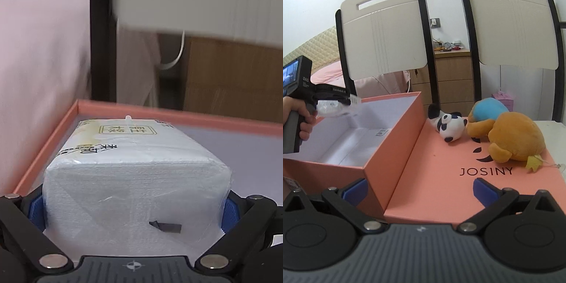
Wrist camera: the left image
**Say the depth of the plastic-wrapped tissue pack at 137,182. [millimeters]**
Approx. 107 millimeters.

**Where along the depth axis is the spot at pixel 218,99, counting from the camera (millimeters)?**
Approx. 800 millimeters.

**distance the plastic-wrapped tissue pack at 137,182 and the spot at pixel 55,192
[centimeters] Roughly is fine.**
Approx. 3 centimeters.

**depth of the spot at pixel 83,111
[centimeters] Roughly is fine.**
Approx. 27 centimeters.

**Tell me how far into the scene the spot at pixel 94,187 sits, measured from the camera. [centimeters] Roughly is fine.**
Approx. 11 centimeters.

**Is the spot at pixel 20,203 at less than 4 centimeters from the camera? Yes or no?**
No.

